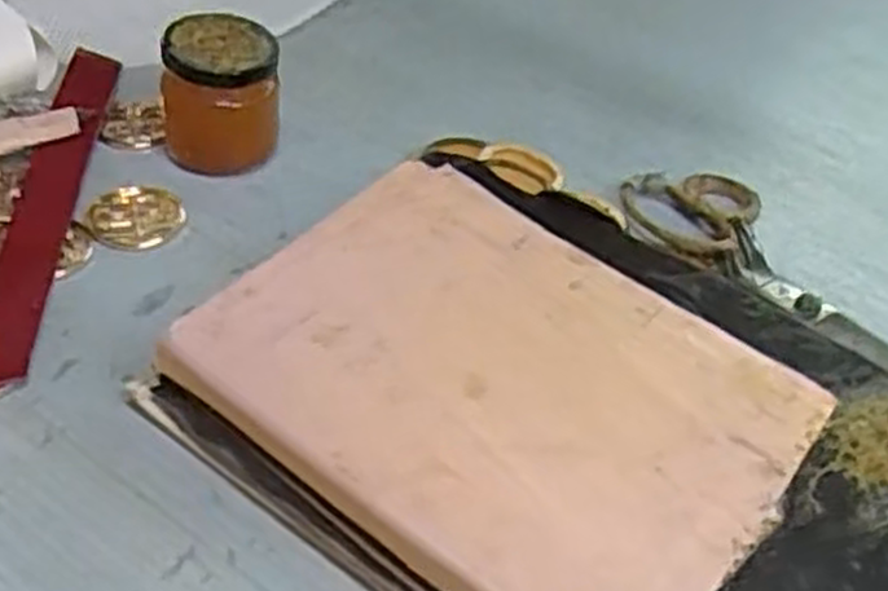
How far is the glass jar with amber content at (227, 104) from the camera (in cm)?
54.2
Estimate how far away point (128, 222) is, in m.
0.511
